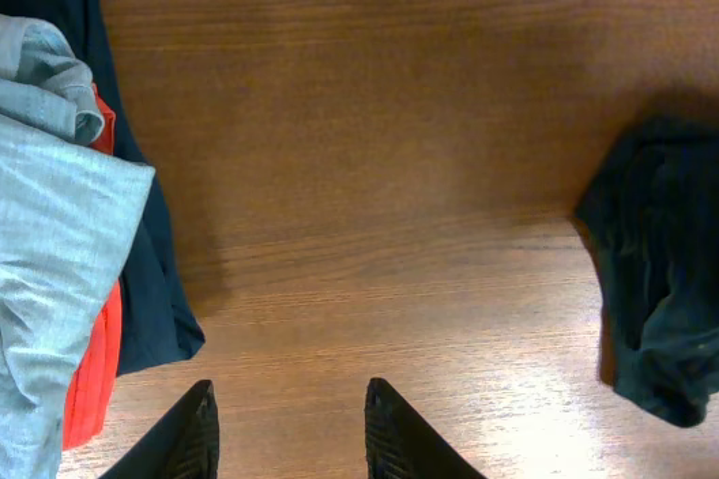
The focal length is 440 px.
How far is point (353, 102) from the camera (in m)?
0.310
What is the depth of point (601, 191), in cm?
32.7
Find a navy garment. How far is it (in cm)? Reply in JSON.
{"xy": [162, 335], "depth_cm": 29.3}
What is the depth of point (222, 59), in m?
0.302
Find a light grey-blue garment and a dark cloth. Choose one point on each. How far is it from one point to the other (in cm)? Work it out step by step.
Light grey-blue garment: at (2, 210), depth ~ 19.7 cm
Dark cloth: at (652, 211), depth ~ 32.3 cm
Offset across the image ~ 39.6 cm
Depth offset = 32.3 - 19.7 = 12.6 cm
Distance = sqrt(offset across the image**2 + depth offset**2) = sqrt(39.6**2 + 12.6**2) = 41.6 cm
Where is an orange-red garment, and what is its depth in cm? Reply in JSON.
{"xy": [90, 392], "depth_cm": 27.5}
